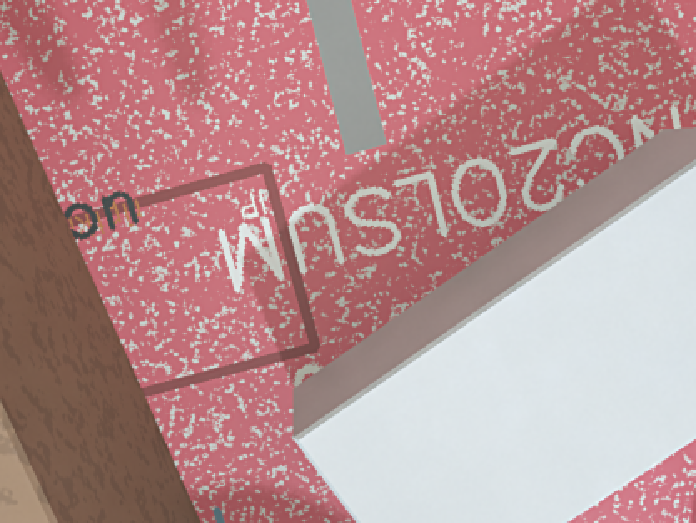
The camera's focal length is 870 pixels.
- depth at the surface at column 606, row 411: 165 mm
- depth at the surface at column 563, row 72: 193 mm
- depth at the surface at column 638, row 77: 194 mm
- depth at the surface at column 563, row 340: 162 mm
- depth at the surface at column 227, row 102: 189 mm
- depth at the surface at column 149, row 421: 191 mm
